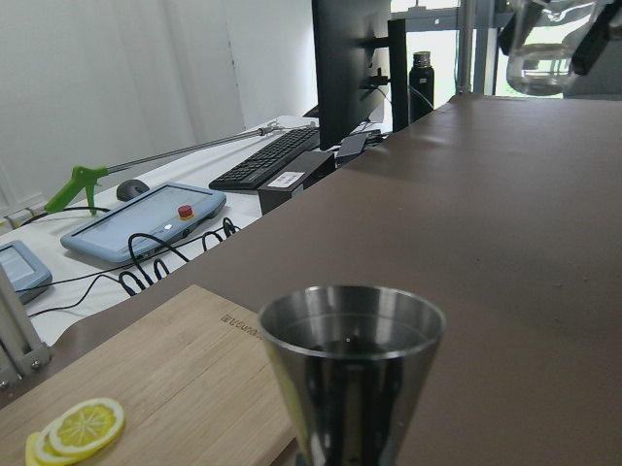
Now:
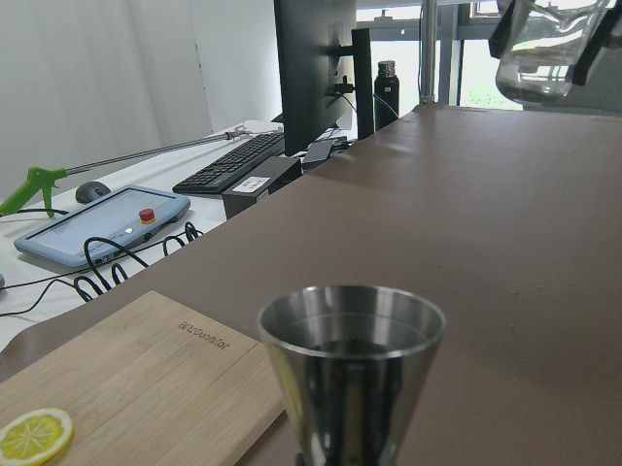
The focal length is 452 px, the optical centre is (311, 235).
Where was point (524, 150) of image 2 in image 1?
[567, 140]
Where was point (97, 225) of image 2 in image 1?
[137, 222]
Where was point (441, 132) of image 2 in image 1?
[479, 123]
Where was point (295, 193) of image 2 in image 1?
[331, 188]
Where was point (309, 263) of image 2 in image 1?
[347, 257]
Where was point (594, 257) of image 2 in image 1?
out of view
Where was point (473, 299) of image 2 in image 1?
[517, 293]
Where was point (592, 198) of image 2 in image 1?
out of view
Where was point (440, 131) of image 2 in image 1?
[478, 122]
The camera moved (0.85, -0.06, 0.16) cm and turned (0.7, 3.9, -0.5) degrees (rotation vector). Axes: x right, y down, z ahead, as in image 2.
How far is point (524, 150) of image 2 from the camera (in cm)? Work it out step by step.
Same point in image 1: (567, 140)
Lens distortion: small
With the camera's turn undone = (567, 140) rotated by (-0.7, -3.9, 0.5) degrees = (528, 151)
Parallax in x = 528 − 524 = 4 px, too small to triangulate
Depth by eye ≈ 89.9 cm
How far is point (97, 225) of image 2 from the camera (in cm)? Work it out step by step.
Same point in image 1: (137, 222)
Lens distortion: small
With the camera's turn undone = (137, 222) rotated by (-0.7, -3.9, 0.5) degrees = (101, 226)
Parallax in x = 101 − 97 = 4 px, too small to triangulate
Depth by eye ≈ 92.4 cm
